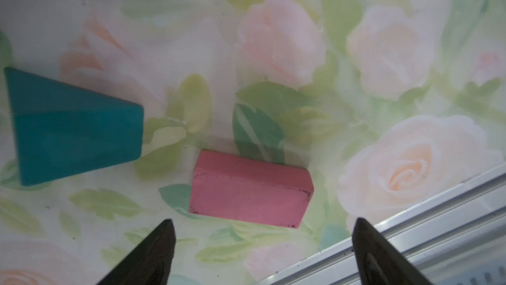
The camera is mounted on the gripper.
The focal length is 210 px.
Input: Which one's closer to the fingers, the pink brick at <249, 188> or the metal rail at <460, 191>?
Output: the pink brick
